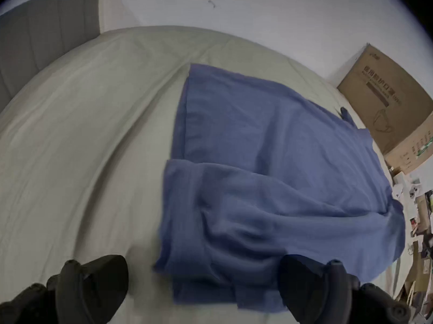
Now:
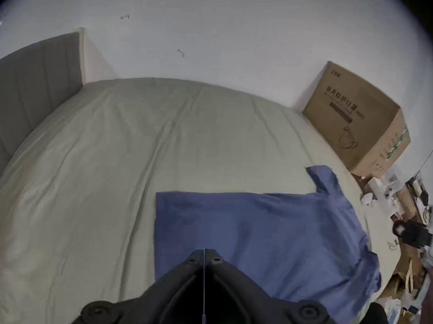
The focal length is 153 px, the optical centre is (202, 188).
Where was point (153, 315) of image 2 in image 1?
on the gripper
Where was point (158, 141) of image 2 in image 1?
[183, 60]
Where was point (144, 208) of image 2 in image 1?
[155, 111]
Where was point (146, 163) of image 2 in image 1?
[166, 73]
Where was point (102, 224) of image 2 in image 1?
[88, 130]
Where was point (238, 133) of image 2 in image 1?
[277, 74]
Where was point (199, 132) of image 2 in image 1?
[233, 62]
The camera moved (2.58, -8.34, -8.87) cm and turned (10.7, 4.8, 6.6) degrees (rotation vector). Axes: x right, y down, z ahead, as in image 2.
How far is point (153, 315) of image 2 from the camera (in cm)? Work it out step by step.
Same point in image 1: it moves with the camera, so can't triangulate
Depth by eye ≈ 4.5 cm
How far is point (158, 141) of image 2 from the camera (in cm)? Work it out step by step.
Same point in image 1: (183, 60)
Lens distortion: too large to triangulate
Depth by eye ≈ 35.9 cm
